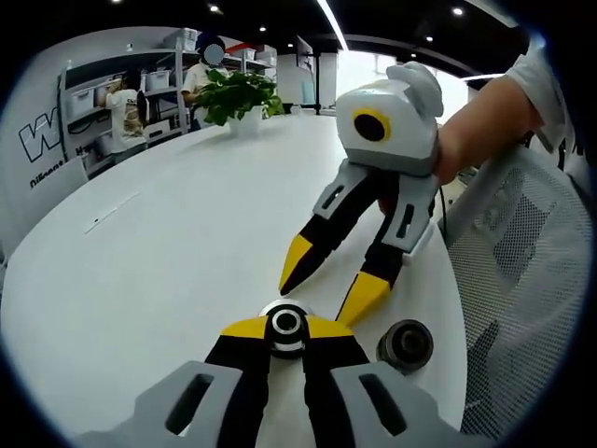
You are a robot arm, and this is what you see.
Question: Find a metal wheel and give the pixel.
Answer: (284, 323)

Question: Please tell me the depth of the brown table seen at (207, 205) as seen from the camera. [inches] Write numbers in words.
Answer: Not in view.

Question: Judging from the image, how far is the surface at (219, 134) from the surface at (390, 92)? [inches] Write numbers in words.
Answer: Thirty-six inches.

